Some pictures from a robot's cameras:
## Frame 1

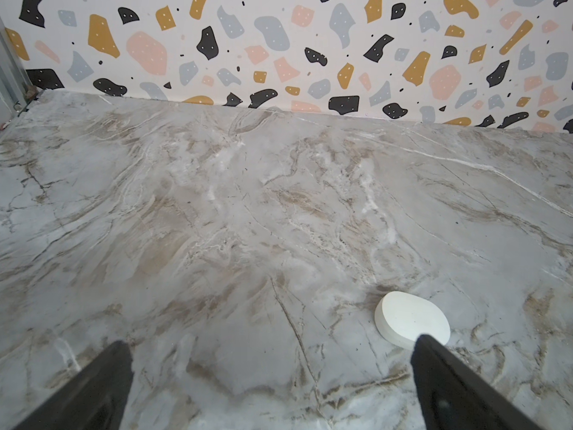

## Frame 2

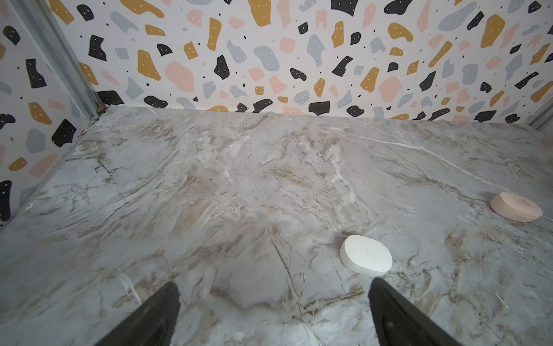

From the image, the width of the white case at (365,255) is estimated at 44 millimeters.
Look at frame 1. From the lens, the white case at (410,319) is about 246 millimeters away.
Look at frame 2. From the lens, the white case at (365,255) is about 238 millimeters away.
